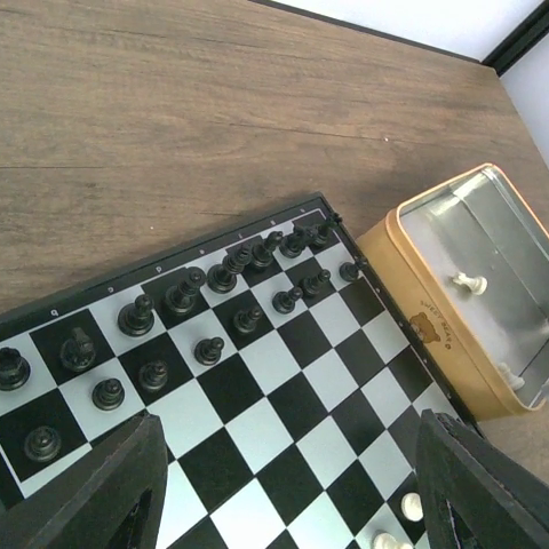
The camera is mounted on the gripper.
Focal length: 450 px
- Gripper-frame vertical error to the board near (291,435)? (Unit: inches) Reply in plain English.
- Move the gripper 5.0 inches down.
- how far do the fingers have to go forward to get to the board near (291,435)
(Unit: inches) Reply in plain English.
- About 5.2 inches along the axis.
